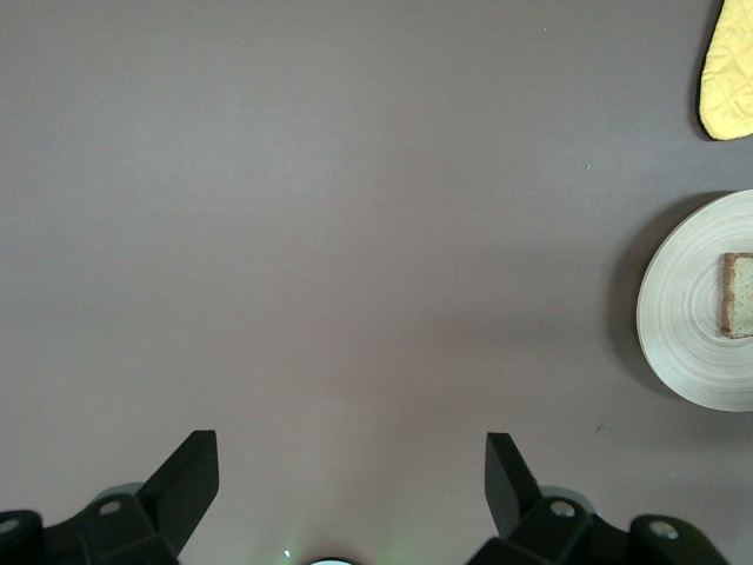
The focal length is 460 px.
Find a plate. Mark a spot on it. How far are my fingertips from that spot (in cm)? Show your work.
Where the fingertips would meet: pixel (351, 460), depth ≈ 16.4 cm
Plate: pixel (704, 365), depth ≈ 62.8 cm
Ahead = object depth - fingertip depth = 62.8 - 16.4 = 46.4 cm
Right of the fingertips ≈ 46.0 cm
Down from the fingertips ≈ 4.6 cm
Total distance = √(ahead² + right² + down²) = √(46.4² + 46.0² + 4.6²) = 65.5 cm
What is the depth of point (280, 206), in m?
0.618
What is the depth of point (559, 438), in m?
0.676
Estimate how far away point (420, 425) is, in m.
0.675
